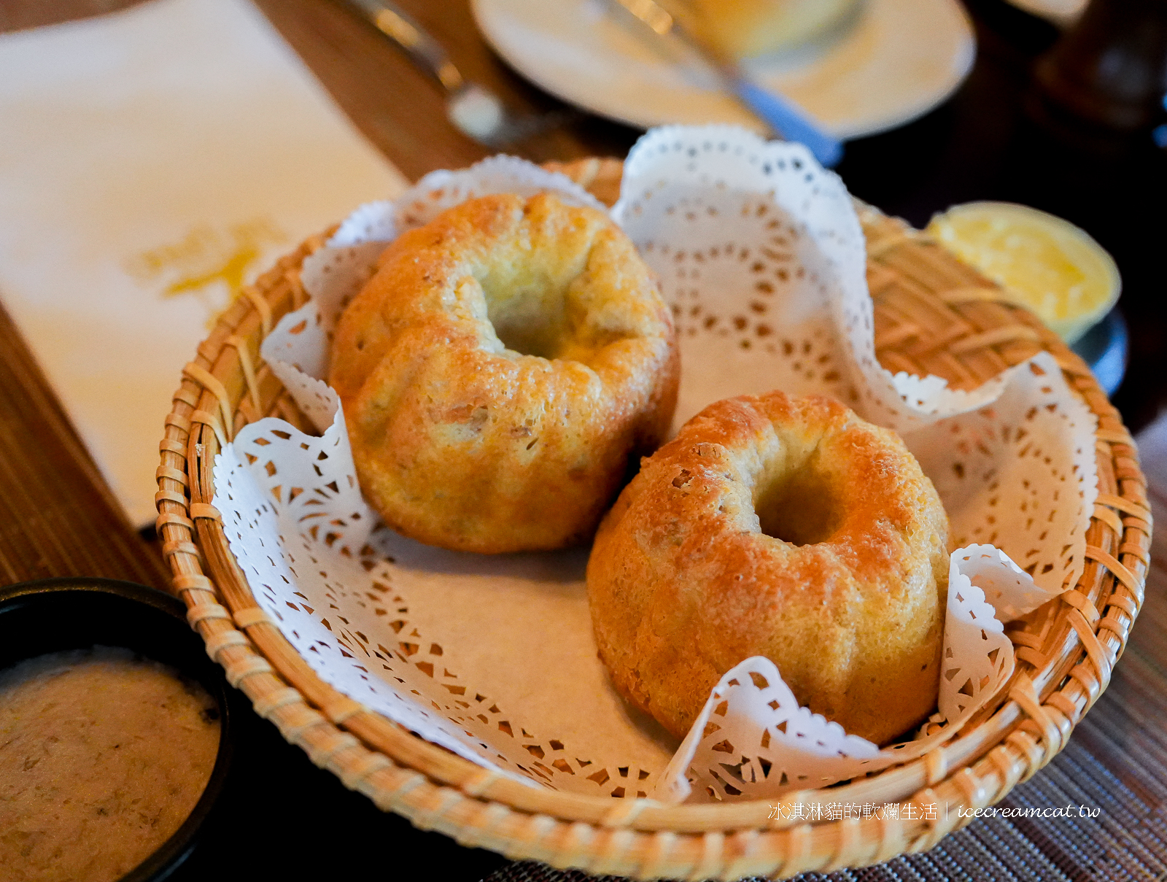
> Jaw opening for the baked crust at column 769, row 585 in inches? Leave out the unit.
2.8
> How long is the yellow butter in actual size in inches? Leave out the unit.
2.1
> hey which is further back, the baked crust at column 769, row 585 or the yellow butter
yellow butter
